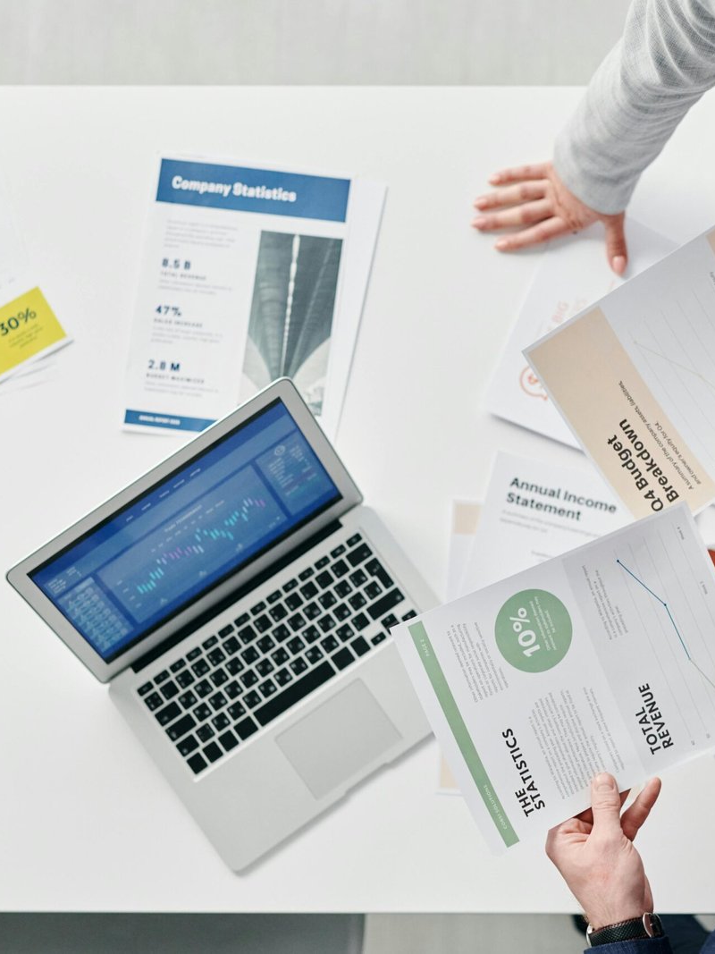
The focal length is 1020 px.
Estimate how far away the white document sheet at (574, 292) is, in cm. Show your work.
Edge pixels: (632, 220), (526, 430)
Physical size ~ 26.0 cm
Size in the image = sqrt((632 - 526)**2 + (430 - 220)**2) = 235 px
Depth = focal length * physical size / size in the image = 1020 * 26.0 / 235 = 112.9 cm
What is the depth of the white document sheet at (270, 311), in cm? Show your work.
Edge pixels: (237, 163), (198, 432)
Physical size ~ 29.7 cm
Size in the image = sqrt((237 - 198)**2 + (432 - 163)**2) = 272 px
Depth = focal length * physical size / size in the image = 1020 * 29.7 / 272 = 111.4 cm
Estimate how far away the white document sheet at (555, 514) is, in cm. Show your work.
Edge pixels: (457, 591), (631, 517)
Physical size ~ 20.1 cm
Size in the image = sqrt((631 - 457)**2 + (591 - 517)**2) = 189 px
Depth = focal length * physical size / size in the image = 1020 * 20.1 / 189 = 108.5 cm
